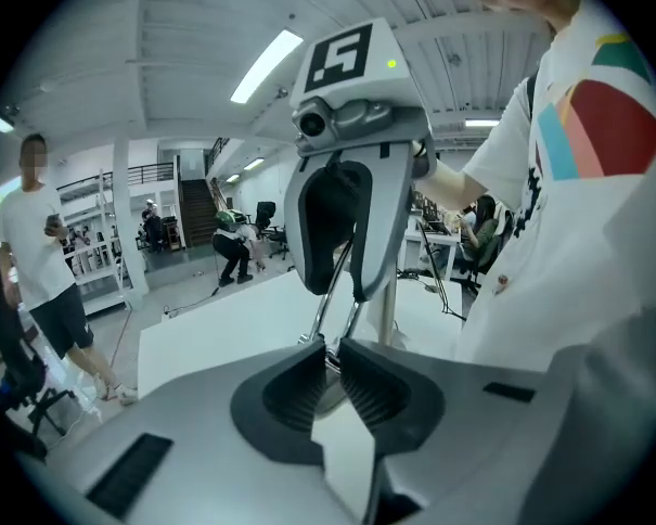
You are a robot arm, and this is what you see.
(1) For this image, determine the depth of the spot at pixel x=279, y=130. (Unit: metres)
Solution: 2.934 m
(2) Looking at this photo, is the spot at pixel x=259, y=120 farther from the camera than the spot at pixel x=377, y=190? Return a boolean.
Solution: true
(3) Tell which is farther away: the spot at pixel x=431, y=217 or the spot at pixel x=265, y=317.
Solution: the spot at pixel x=431, y=217
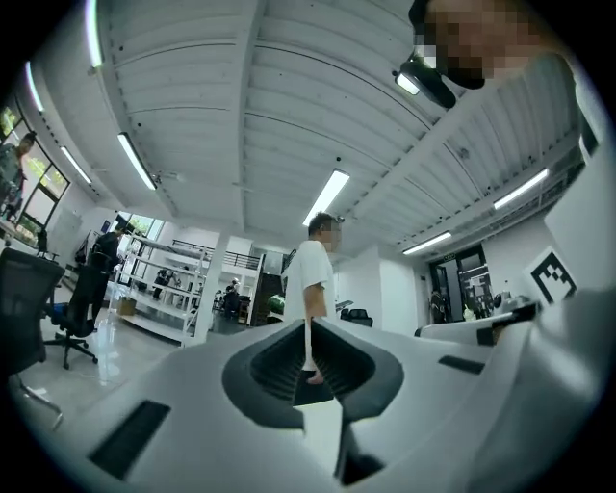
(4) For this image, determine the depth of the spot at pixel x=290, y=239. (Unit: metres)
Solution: 3.858 m
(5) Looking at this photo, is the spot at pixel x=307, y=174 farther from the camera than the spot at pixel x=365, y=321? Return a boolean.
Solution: false
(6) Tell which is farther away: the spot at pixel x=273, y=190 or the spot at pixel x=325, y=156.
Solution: the spot at pixel x=273, y=190
